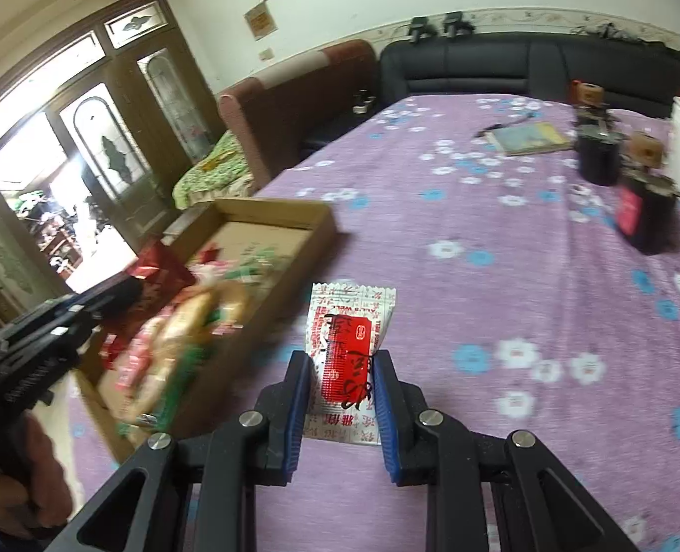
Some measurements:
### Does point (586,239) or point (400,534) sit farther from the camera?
point (586,239)

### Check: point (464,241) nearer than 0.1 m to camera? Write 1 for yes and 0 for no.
0

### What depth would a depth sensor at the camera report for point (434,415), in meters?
0.078 m

